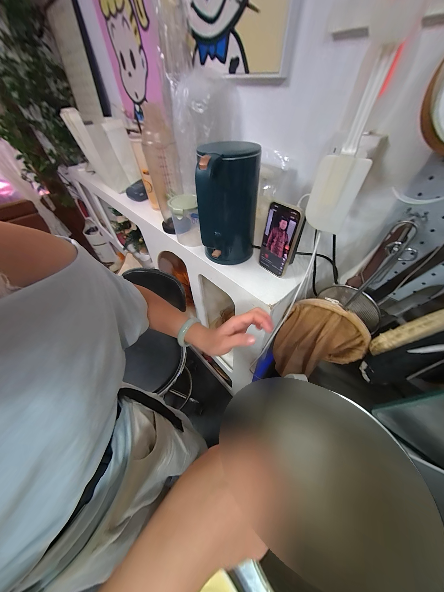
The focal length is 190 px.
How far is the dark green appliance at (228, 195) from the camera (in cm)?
42.7
